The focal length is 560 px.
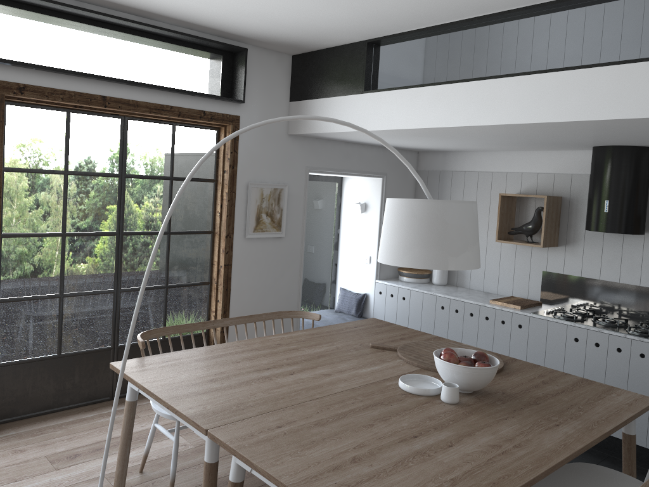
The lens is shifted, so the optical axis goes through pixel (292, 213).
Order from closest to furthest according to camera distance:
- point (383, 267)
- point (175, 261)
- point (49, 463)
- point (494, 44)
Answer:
point (49, 463) → point (494, 44) → point (175, 261) → point (383, 267)

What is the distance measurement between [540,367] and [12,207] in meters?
3.43

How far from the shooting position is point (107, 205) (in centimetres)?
411

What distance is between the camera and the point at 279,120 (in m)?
2.48

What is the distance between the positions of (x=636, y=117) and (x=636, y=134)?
774 mm

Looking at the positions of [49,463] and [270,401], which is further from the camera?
[49,463]

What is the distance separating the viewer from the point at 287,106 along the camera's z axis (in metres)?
4.96

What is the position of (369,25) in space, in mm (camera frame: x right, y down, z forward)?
(531, -1309, 3893)

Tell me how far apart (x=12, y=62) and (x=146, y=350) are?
2302 mm

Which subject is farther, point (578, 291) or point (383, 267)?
point (383, 267)

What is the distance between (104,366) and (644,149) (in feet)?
14.4

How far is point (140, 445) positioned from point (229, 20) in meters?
2.92

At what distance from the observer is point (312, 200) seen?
19.9ft

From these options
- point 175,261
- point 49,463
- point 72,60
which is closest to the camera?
point 49,463

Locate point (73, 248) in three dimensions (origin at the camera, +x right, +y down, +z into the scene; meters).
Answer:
(-1.55, 0.25, 3.97)

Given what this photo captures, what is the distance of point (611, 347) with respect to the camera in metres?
4.18

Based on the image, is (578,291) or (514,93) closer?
(514,93)

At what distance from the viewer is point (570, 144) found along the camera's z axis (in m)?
4.48

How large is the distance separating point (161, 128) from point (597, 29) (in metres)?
3.00

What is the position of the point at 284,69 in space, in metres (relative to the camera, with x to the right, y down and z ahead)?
(-0.07, -1.26, 4.90)

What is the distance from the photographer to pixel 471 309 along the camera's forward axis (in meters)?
5.06

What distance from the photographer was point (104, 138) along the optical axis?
4060 millimetres

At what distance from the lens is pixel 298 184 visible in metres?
5.11
